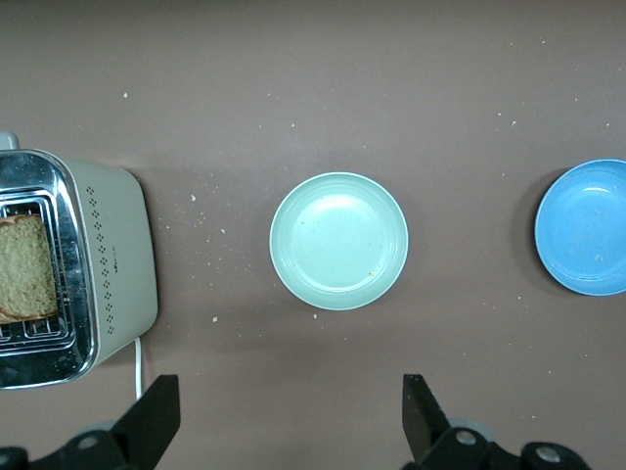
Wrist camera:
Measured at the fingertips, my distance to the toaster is 344 mm.
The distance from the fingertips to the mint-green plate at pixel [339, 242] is 403 mm.
